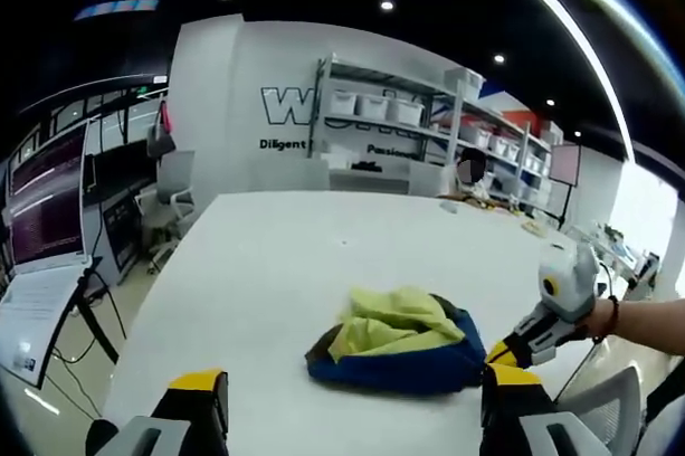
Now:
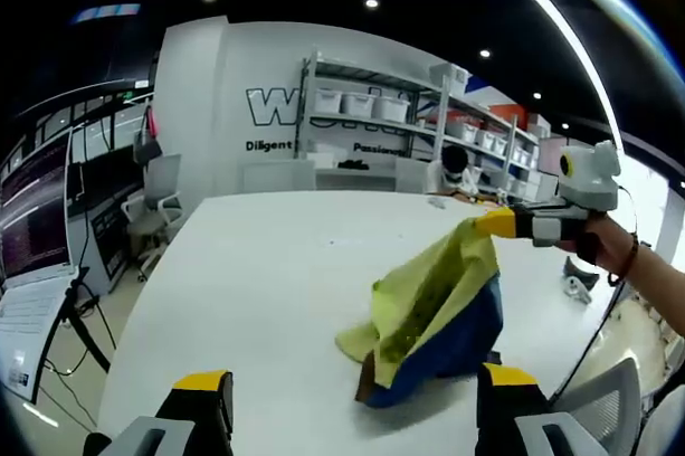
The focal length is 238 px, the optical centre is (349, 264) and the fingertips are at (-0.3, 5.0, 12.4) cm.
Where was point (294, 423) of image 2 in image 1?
[291, 419]
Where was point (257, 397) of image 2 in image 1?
[254, 393]
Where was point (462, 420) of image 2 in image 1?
[454, 424]
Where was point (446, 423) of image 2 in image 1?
[440, 425]
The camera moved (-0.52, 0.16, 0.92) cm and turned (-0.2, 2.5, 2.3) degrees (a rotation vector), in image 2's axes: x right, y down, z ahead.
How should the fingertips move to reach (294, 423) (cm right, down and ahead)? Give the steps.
Match in image 1: (291, 419)
Lens distortion: too large to triangulate
Depth by eye: about 22.8 cm
Right of the camera: about -6.4 cm
Down from the camera: about 18.6 cm
Offset = (right, down, depth) - fingertips = (-6.4, 18.6, 22.8) - (-0.3, 5.0, 12.4) = (-6.1, 13.6, 10.4) cm
Between the fingers? no
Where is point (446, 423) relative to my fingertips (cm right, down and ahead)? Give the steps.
Match in image 1: (440, 425)
Lens distortion: too large to triangulate
Depth by eye: about 23.5 cm
Right of the camera: about 12.4 cm
Down from the camera: about 20.3 cm
Offset = (right, down, depth) - fingertips = (12.4, 20.3, 23.5) - (-0.3, 5.0, 12.4) = (12.7, 15.3, 11.1) cm
Between the fingers? no
